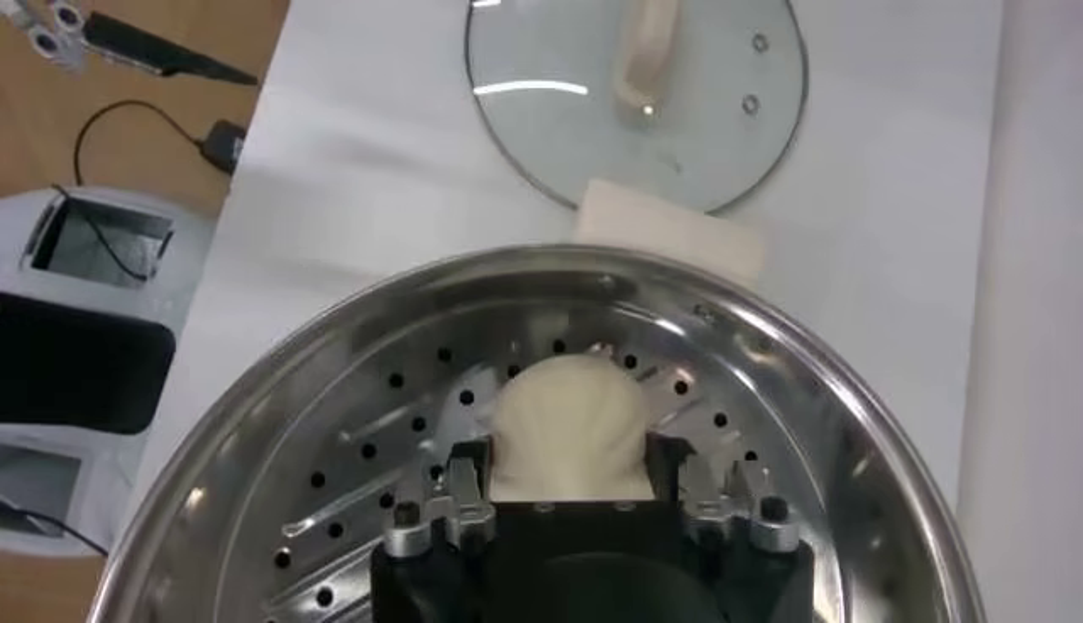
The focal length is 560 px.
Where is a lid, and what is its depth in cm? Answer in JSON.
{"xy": [640, 93], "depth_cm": 41.4}
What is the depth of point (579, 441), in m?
0.226
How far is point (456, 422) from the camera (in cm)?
25.5
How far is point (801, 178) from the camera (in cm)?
45.5
